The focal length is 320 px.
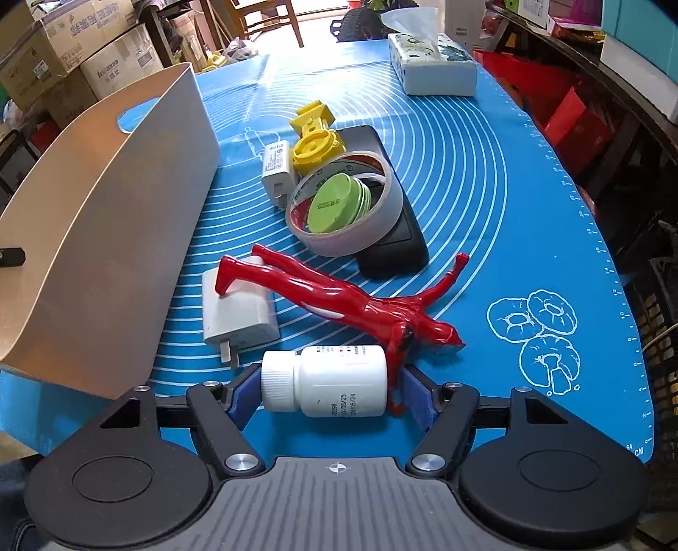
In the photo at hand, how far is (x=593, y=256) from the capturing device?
0.640 ft

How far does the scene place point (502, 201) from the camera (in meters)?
0.229

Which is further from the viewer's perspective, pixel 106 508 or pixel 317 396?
pixel 317 396

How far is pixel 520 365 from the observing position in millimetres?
171

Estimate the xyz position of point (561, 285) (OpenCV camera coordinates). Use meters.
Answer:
(0.163, -0.010, 0.190)

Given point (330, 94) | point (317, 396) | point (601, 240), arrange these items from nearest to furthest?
point (317, 396)
point (601, 240)
point (330, 94)

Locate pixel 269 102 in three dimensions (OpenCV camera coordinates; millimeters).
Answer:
(-91, -260, 357)

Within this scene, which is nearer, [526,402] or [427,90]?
[526,402]

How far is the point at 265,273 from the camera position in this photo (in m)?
0.177

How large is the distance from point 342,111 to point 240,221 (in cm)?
18.3

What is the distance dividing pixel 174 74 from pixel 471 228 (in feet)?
1.023

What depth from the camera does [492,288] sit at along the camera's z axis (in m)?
0.197

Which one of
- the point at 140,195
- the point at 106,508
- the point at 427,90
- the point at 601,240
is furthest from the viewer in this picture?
the point at 427,90

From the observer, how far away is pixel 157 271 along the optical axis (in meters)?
0.199

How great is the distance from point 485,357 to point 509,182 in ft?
0.536

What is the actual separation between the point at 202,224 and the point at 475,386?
0.830ft

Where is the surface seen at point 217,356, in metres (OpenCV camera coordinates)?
(-0.081, 0.039, 0.202)

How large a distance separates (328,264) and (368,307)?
78mm

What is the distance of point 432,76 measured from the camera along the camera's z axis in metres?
0.291

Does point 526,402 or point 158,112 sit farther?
point 158,112

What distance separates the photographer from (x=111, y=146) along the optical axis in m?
0.283

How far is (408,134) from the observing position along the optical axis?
28.3cm

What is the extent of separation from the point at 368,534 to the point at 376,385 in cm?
8.7
